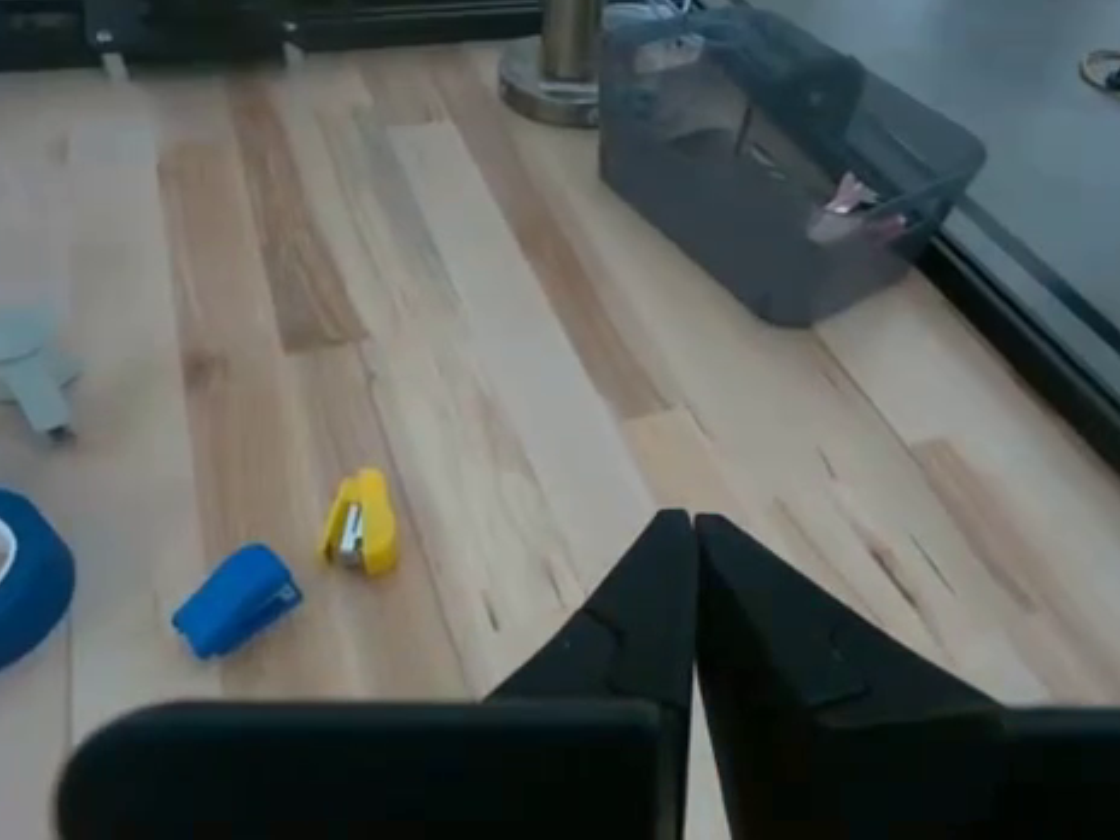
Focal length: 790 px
To get the blue mini stapler out of the picture by the shortest sideways route, do I slide it right or left?
left
Would it be wrong to say the blue mini stapler is in the right half of the picture?
yes
